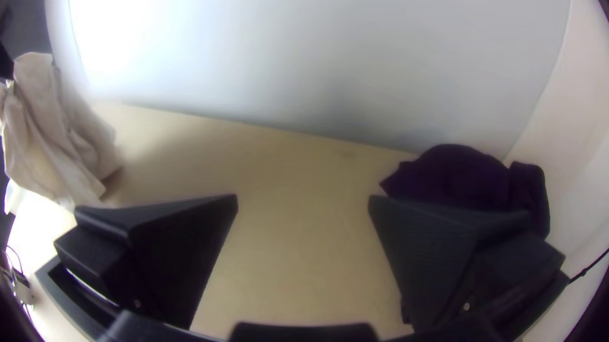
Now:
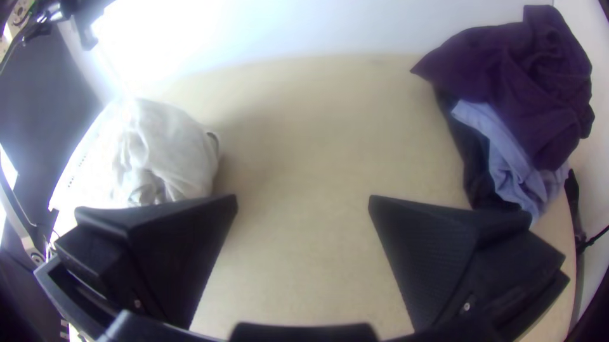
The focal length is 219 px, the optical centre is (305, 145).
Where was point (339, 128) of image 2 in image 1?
[300, 237]
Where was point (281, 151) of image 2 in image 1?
[245, 251]
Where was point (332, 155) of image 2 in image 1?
[291, 265]
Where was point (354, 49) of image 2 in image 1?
[326, 122]
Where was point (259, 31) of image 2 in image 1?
[234, 81]
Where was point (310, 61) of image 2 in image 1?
[280, 138]
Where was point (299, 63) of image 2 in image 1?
[269, 136]
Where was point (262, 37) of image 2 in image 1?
[235, 87]
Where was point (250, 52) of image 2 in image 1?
[220, 99]
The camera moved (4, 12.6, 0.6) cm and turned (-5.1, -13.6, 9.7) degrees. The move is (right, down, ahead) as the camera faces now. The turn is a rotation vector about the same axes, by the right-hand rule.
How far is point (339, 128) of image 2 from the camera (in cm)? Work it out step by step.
In image 1: (300, 237)
Lens distortion: too large to triangulate
Depth by eye ≈ 30.1 cm
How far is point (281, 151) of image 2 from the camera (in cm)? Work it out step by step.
In image 1: (245, 251)
Lens distortion: too large to triangulate
Depth by eye ≈ 29.6 cm
